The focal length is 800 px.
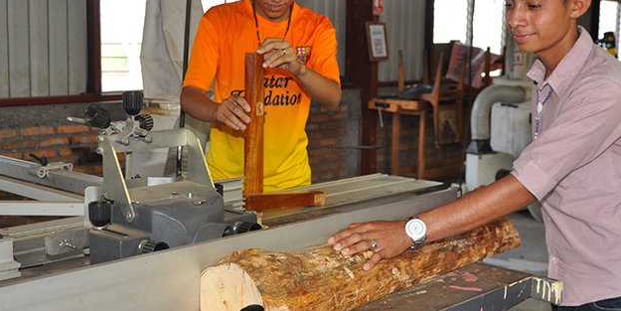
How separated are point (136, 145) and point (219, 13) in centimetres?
92

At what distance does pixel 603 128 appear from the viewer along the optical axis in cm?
166

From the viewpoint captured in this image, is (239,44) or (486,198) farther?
(239,44)

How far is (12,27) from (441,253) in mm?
3721

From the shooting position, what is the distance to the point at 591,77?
5.52 ft

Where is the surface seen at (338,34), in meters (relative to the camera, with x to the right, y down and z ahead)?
(0.24, -1.05, 6.98)

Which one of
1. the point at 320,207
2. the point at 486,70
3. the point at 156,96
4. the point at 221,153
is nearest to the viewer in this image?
the point at 320,207

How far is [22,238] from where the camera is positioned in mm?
1718

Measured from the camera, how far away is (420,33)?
7.66 m

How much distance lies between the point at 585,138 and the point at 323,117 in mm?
5176

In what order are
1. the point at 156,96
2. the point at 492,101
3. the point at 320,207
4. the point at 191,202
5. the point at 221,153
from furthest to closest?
the point at 492,101
the point at 156,96
the point at 221,153
the point at 320,207
the point at 191,202

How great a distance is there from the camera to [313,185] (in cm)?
246

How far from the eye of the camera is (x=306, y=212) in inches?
80.1

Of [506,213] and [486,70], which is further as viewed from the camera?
[486,70]

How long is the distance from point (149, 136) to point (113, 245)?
0.29 meters

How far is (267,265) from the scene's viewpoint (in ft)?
5.03

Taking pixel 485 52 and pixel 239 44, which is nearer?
pixel 239 44

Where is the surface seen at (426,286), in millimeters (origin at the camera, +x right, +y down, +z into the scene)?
(266, 301, 1833)

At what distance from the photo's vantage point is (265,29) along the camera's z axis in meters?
2.47

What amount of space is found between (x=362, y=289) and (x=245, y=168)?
2.03 feet

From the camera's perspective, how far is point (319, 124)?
6.79m

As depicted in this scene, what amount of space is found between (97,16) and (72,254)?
383 cm

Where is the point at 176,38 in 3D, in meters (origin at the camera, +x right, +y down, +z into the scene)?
(-0.70, -0.62, 4.24)
